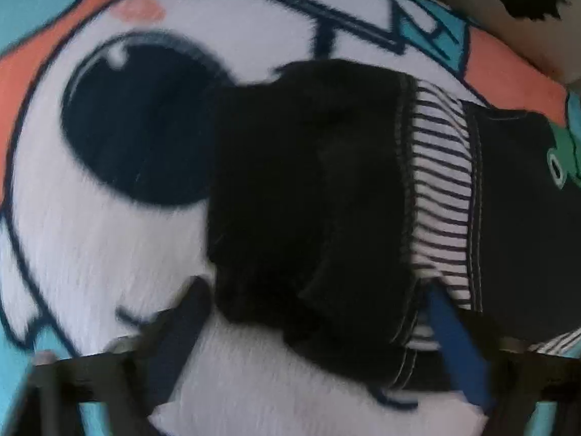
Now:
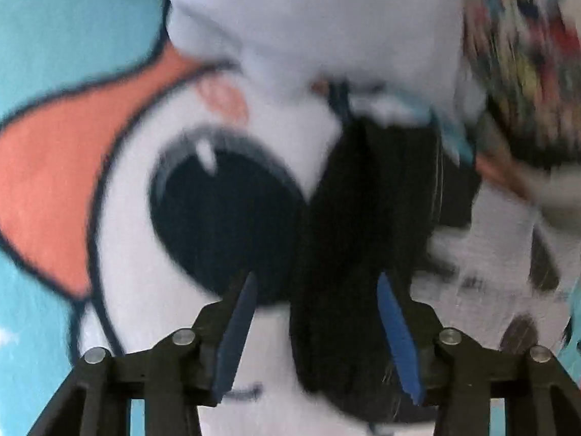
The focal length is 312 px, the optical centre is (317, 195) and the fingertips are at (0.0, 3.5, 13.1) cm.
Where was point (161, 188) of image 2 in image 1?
[72, 92]
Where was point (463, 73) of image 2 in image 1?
out of view
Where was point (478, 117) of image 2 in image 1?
out of view
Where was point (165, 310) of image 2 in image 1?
[66, 213]
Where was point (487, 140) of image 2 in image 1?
out of view
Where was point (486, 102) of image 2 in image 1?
out of view
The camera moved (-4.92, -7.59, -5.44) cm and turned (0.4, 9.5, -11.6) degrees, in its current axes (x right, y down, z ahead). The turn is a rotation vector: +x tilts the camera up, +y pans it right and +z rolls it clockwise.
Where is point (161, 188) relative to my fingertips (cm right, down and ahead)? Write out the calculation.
In image 1: (72, 92)
Lens distortion: too large to triangulate
Estimated depth: about 15.1 cm
Right of the camera: about -8.3 cm
Down from the camera: about -0.4 cm
From the fingertips = (right, down, depth) - fingertips = (-8.3, -0.4, 15.1) - (0.0, 3.5, 13.1) = (-8.3, -3.9, 2.0) cm
If I closed now, would that point be between the fingertips? no
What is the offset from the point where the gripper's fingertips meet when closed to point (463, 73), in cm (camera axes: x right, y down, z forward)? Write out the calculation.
In image 1: out of view, so can't triangulate
Estimated depth: about 20.8 cm
Right of the camera: about 11.2 cm
Down from the camera: about -9.4 cm
From the fingertips = (right, down, depth) - fingertips = (11.2, -9.4, 20.8) - (0.0, 3.5, 13.1) = (11.2, -12.9, 7.7) cm
If I closed now, would that point be between the fingertips? no
